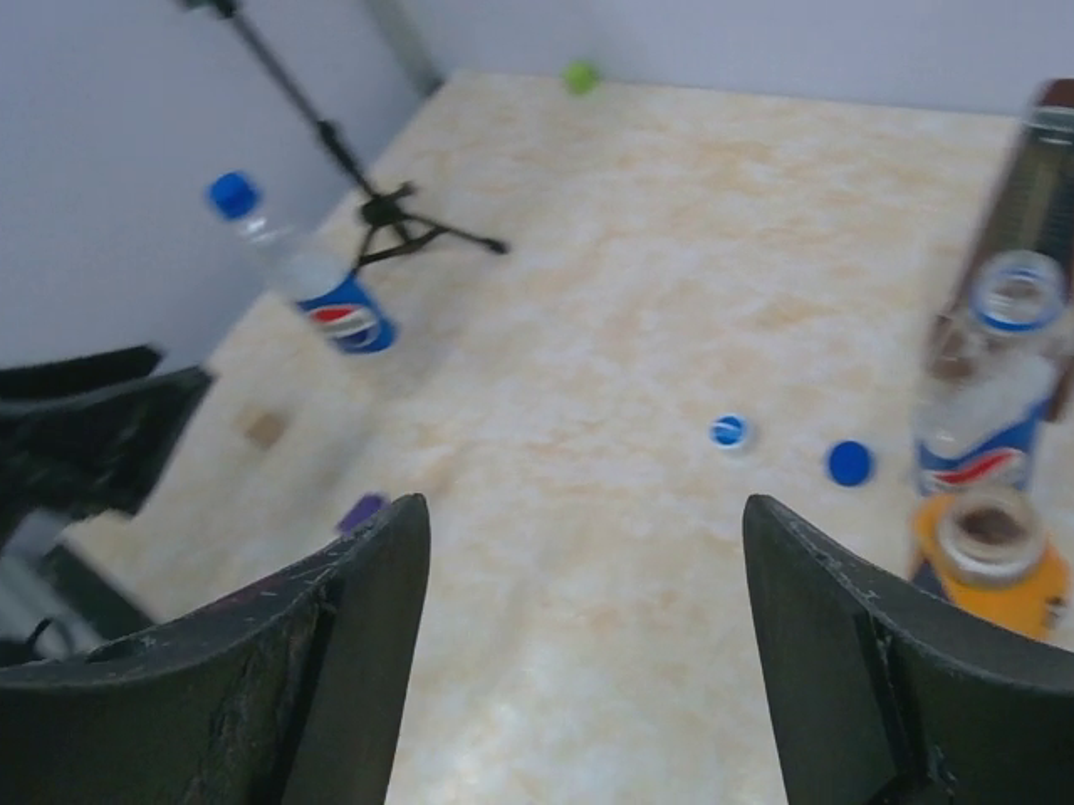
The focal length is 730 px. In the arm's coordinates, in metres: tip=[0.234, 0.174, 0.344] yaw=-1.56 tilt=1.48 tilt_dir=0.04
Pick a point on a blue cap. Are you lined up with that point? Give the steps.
Blue cap: pixel (232, 193)
Spot straight below the gripper: (768, 765)
Error right in the image ~ -0.283 m
Error up in the image ~ 0.322 m
Image right, in the arm's axes = (cos(yaw), sin(yaw)) = (cos(-1.56), sin(-1.56)) = (0.011, -1.000)
Image up, in the arm's axes = (-sin(yaw), cos(yaw)) = (1.000, 0.011)
Move = error right * image right + error up * image up = -0.283 * (0.011, -1.000) + 0.322 * (1.000, 0.011) = (0.319, 0.287) m
Goal = tip + move = (0.234, 0.174) + (0.319, 0.287) = (0.553, 0.461) m
Distance to move = sqrt(0.319**2 + 0.287**2) = 0.429 m
Lined up (within 0.02 m)? 0.429 >= 0.02, so no
